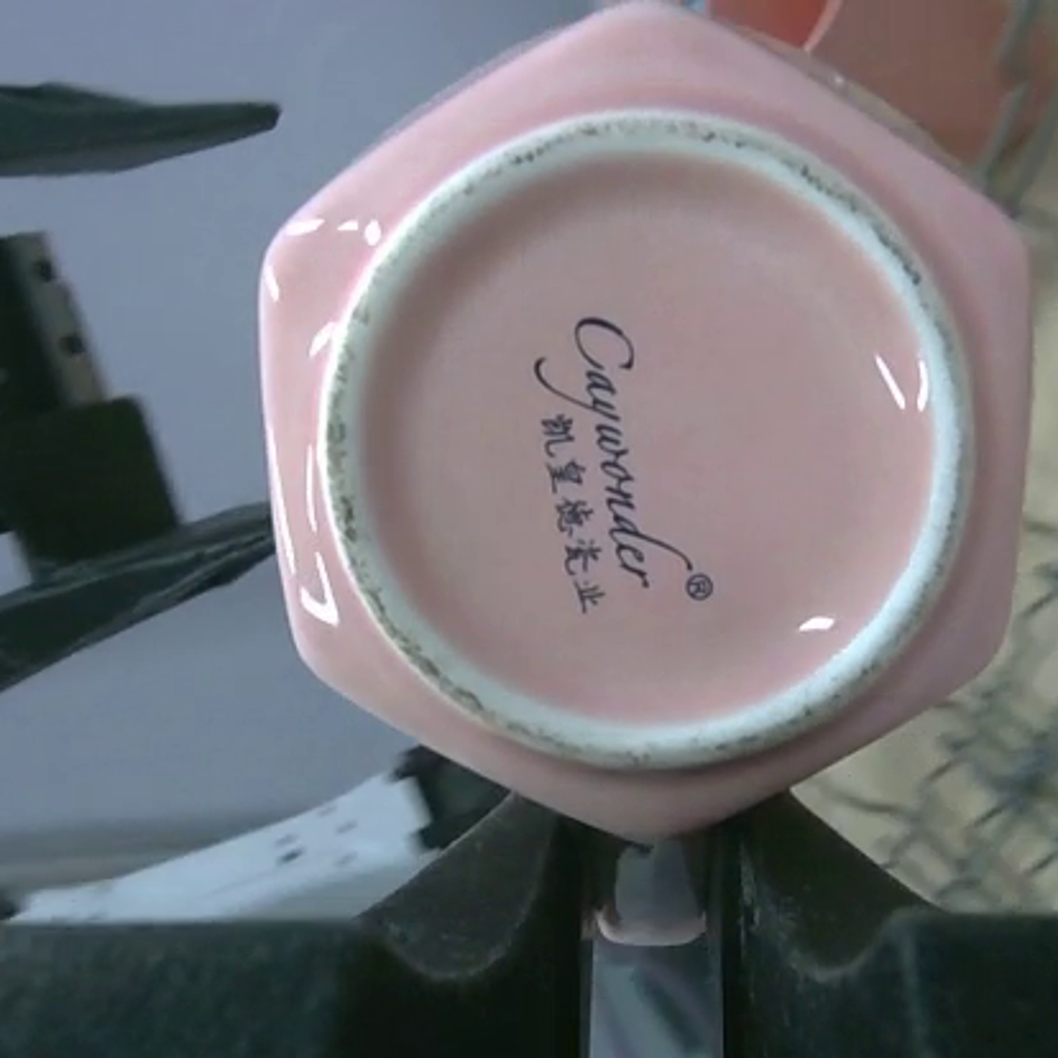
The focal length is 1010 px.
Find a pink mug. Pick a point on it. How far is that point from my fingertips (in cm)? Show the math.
Where the fingertips would meet: pixel (653, 733), depth ≈ 15.0 cm
Pink mug: pixel (642, 410), depth ≈ 7.4 cm
Ahead = object depth − fingertip depth = 7.4 − 15.0 = -7.6 cm
Right of the fingertips ≈ 0.0 cm
Down from the fingertips ≈ -3.2 cm
Total distance = √(ahead² + right² + down²) = √((-7.6)² + 0.0² + (-3.2)²) = 8.2 cm
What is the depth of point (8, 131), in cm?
21.9
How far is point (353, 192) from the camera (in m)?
0.075
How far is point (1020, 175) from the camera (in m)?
0.422
